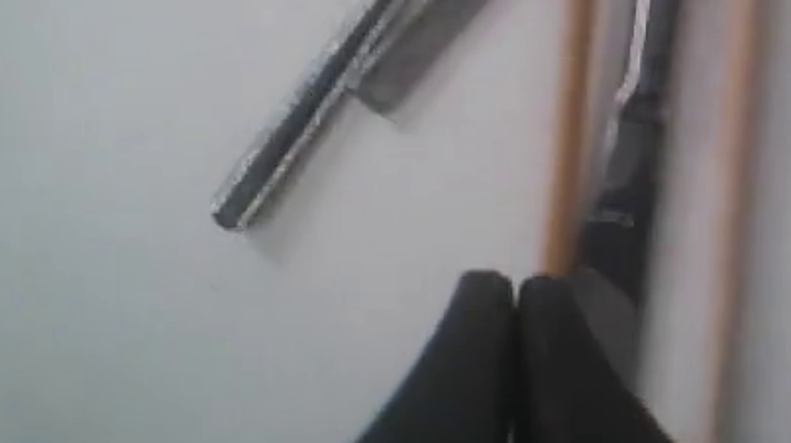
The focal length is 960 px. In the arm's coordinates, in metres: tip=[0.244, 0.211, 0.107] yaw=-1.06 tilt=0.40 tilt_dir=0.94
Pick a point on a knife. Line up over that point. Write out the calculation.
Knife: at (654, 8)
Where the gripper would land: (588, 282)
Error right in the picture ~ 0.013 m
Error up in the picture ~ 0.063 m
Picture right, in the arm's axes = (cos(yaw), sin(yaw)) = (cos(-1.06), sin(-1.06)) = (0.489, -0.872)
Picture up, in the arm's axes = (-sin(yaw), cos(yaw)) = (0.872, 0.489)
Move = error right * picture right + error up * picture up = 0.013 * (0.489, -0.872) + 0.063 * (0.872, 0.489) = (0.061, 0.019) m
New position = tip + move = (0.244, 0.211) + (0.061, 0.019) = (0.305, 0.230) m
Length of the move = sqrt(0.061**2 + 0.019**2) = 0.064 m
Lined up already (within 0.02 m)? 0.064 >= 0.02, so no
